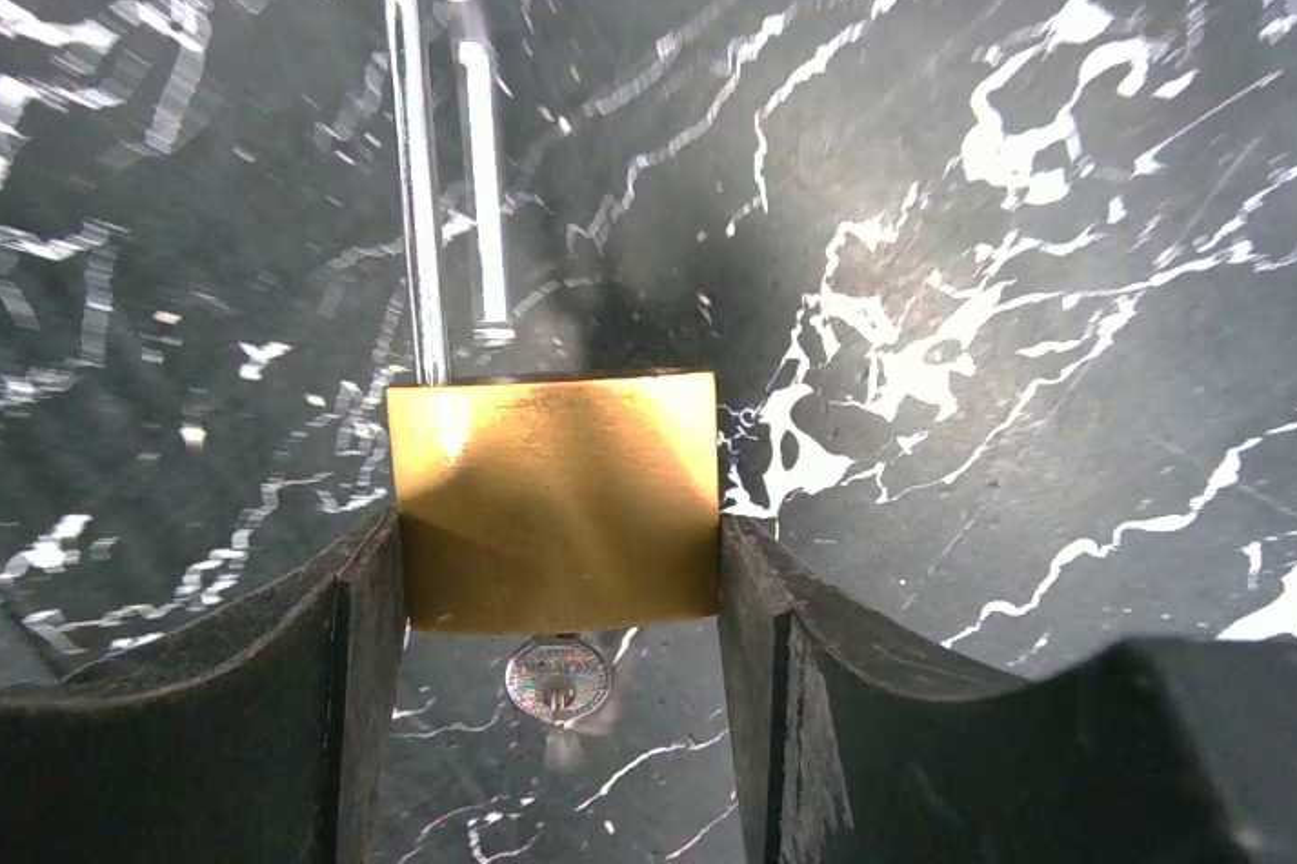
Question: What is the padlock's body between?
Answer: The padlock's body is between your two gripper fingers.

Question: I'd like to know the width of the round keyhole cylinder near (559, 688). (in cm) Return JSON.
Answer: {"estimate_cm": 1.9}

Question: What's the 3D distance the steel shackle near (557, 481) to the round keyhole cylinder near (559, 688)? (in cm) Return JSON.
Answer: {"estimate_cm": 4.1}

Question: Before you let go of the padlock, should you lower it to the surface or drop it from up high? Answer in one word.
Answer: Lower

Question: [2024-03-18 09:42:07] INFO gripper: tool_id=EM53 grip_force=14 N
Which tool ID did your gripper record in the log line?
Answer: The log line recorded the tool ID EM53.

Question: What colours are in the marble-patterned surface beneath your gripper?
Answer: Dark grey-black with white veins

